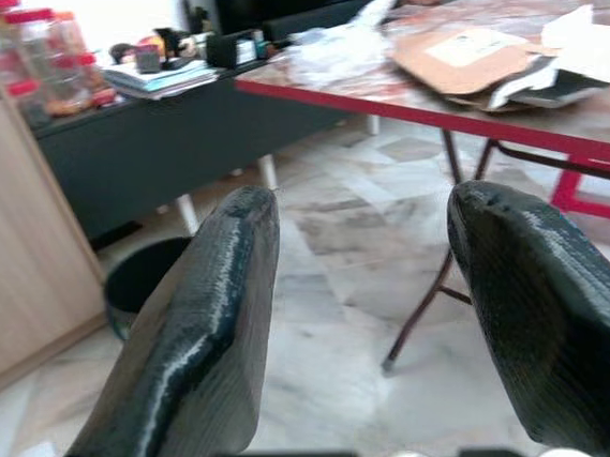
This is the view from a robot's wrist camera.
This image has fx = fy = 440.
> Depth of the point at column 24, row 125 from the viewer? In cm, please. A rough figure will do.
~96 centimetres
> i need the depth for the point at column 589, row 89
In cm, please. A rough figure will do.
~38 centimetres
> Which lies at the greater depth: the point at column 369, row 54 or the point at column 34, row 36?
the point at column 34, row 36
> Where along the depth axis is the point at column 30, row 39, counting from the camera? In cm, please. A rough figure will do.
~113 centimetres
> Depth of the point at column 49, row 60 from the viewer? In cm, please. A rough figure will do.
~117 centimetres
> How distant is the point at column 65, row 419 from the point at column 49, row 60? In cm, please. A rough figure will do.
~92 centimetres
